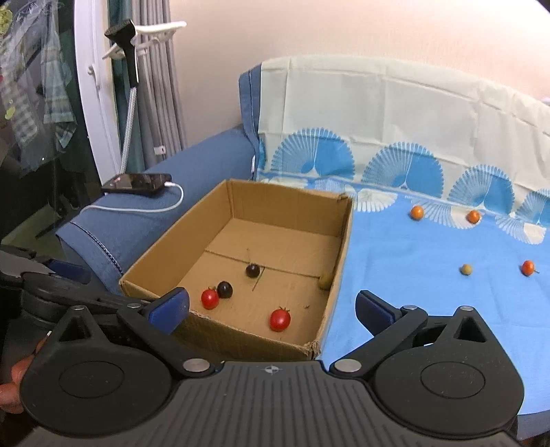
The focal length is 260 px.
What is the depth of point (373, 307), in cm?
10.9
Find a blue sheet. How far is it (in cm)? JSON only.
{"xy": [407, 261], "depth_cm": 50.4}
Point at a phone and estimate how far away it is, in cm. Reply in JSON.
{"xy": [129, 183], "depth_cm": 47.8}
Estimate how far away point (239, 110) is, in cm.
100.0
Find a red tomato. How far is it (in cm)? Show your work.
Position in the image: (279, 320)
Opposite edges: (280, 307), (280, 331)
Size in pixels = 331 - 307 = 24 px
Actual size ≈ 3.5 cm
Depth = focal length * actual size / size in pixels = 260 * 3.5 / 24 = 37.9 cm
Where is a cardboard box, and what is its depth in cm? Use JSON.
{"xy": [293, 231], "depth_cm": 56.6}
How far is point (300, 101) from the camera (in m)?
0.73
